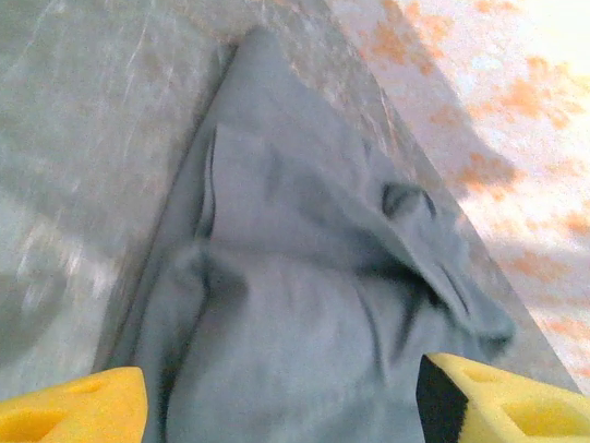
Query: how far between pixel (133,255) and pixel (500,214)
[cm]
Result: around 32.6 cm
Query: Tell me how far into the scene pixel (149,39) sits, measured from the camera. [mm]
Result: around 188 mm
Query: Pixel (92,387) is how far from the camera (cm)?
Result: around 7.7 cm
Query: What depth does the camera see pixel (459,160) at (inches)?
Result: around 13.8 in
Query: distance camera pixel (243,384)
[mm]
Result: around 169 mm
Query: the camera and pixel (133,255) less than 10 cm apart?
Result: nope
